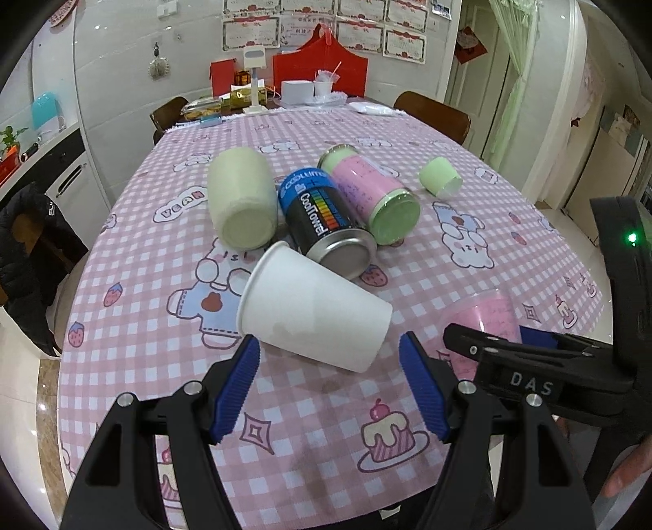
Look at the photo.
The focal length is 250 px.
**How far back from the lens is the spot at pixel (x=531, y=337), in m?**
Approx. 0.151 m

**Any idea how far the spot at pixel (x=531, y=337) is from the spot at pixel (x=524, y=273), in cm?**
Approx. 15.6 cm

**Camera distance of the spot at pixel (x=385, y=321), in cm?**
Approx. 14.9 cm

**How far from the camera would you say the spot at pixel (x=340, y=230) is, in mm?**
Approx. 183 mm

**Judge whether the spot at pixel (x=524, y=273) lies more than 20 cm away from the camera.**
Yes

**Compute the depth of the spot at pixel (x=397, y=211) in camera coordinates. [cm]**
Approx. 23.7 cm

